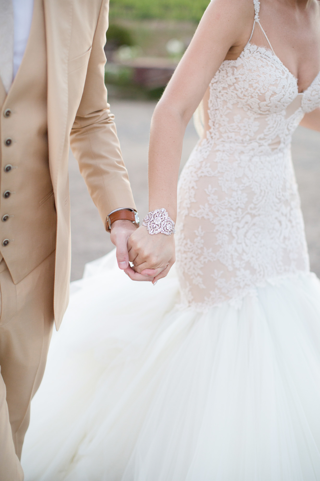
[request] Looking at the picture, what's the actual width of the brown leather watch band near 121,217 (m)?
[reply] 0.018 meters
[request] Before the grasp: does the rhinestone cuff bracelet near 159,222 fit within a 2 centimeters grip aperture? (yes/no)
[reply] no
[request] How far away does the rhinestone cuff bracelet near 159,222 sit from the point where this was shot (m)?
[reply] 1.212 meters
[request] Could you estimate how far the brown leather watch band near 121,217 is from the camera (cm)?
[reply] 124.3 centimeters
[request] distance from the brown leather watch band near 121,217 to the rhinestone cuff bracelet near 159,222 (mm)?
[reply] 78 millimeters
